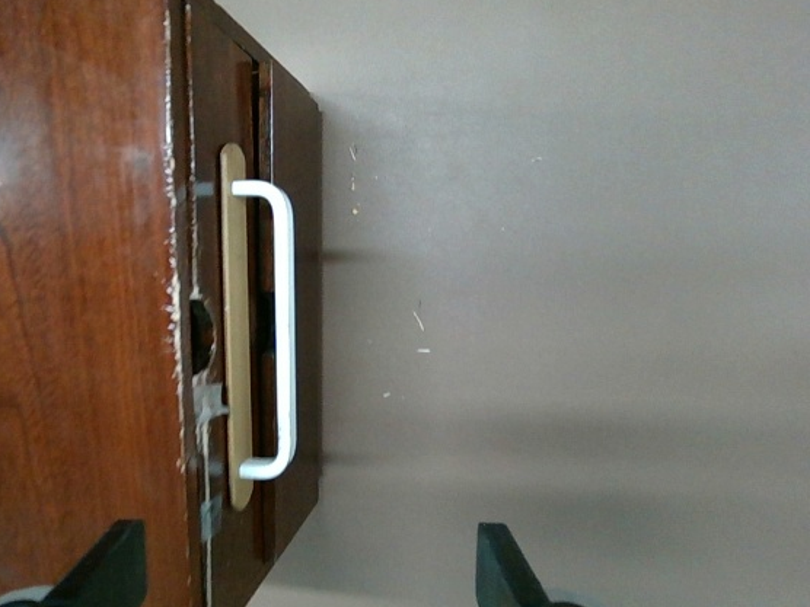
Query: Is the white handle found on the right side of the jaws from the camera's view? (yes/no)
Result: no
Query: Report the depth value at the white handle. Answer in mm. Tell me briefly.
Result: The camera is 316 millimetres from the white handle.
